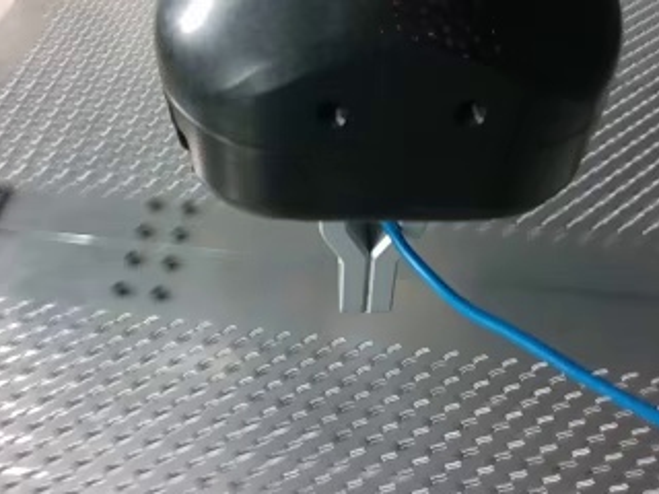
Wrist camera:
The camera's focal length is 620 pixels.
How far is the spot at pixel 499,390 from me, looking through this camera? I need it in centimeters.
42.3 cm
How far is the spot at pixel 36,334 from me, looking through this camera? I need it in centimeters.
45.7 cm
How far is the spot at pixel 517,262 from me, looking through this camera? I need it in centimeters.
49.3 cm
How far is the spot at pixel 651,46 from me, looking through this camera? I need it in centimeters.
67.7 cm
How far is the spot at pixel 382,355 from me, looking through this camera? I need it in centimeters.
44.1 cm
